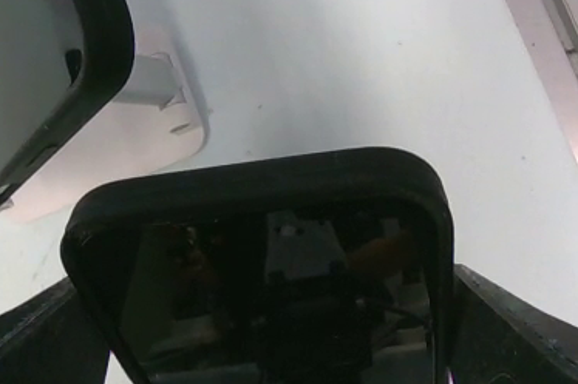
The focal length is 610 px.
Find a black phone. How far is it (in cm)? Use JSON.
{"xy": [266, 295], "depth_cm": 12.3}
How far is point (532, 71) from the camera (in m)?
0.268
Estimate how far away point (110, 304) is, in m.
0.124
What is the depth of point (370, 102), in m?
0.278
